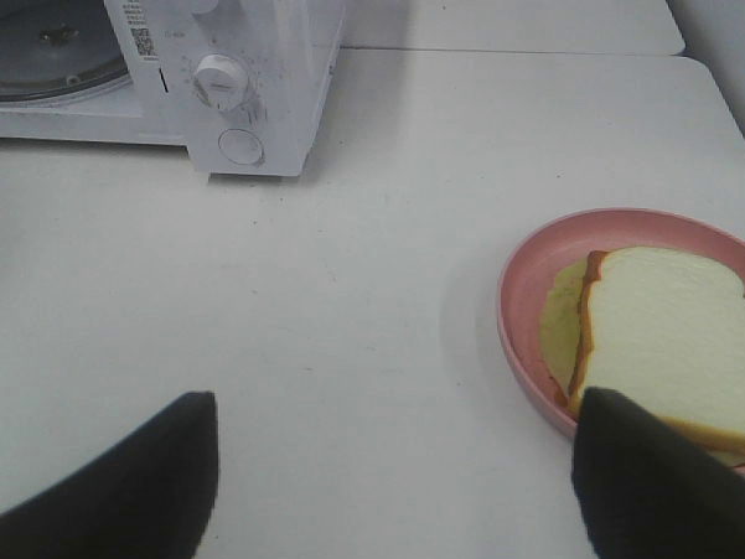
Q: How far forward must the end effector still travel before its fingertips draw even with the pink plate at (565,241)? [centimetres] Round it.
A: 34 cm
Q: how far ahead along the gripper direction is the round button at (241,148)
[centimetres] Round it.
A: 41 cm
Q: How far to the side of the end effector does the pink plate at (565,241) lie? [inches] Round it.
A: Right by 5 in
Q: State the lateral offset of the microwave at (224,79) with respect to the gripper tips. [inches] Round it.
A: Left by 4 in
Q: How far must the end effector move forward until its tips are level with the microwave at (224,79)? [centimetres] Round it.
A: 36 cm
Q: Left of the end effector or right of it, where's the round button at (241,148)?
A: Left
